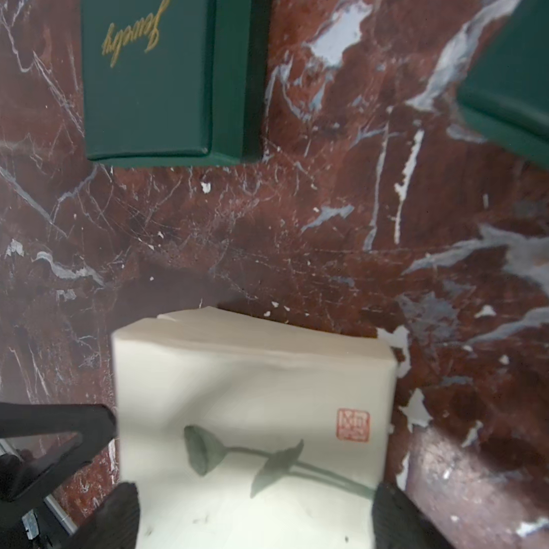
wrist-cam end effector alignment to the red stamp:
right by 2.7 centimeters / up by 1.9 centimeters
wrist-cam end effector alignment to the green jewelry box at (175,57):
left by 2.8 centimeters / up by 10.7 centimeters
gripper advance to level with the green jewelry box:
8.0 centimeters
gripper advance to level with the red stamp:
0.9 centimeters
